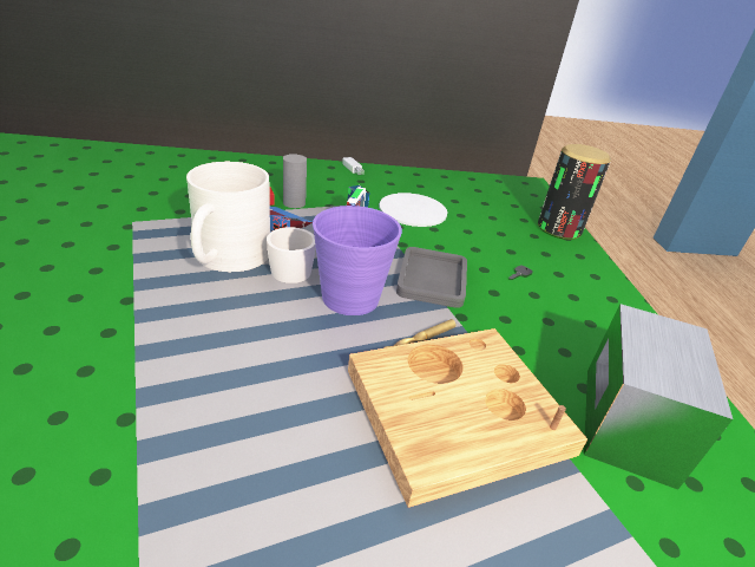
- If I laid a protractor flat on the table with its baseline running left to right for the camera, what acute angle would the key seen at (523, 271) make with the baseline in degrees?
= 42
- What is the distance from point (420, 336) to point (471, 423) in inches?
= 4.8
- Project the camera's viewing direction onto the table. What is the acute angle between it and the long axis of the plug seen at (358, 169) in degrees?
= 33
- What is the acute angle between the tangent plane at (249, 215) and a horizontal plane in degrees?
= 90
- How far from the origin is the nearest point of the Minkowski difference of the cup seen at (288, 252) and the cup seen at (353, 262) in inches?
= 0.7
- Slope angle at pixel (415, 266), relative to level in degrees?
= 0
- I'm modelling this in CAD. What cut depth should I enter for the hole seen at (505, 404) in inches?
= 0.6
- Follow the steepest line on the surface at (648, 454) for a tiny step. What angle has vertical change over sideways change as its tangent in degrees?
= 90
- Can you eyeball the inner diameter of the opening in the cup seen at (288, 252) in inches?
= 1.8
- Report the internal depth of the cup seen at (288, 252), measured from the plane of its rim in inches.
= 1.5
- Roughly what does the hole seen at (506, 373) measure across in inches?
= 0.9
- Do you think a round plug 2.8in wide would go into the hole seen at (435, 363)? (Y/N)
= N
